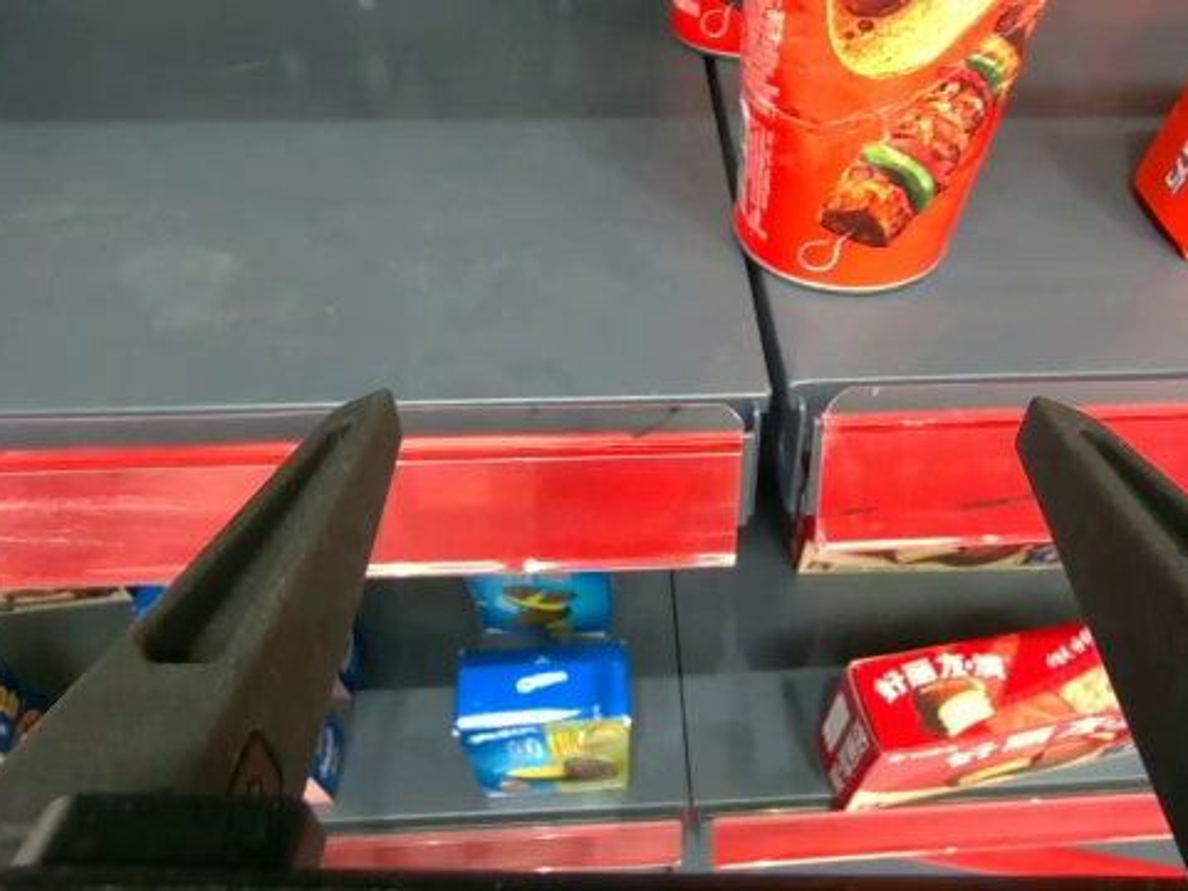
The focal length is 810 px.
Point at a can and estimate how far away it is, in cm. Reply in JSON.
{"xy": [877, 75], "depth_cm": 18.8}
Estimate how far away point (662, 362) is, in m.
0.216
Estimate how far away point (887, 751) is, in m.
0.435
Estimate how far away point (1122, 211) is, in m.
0.257
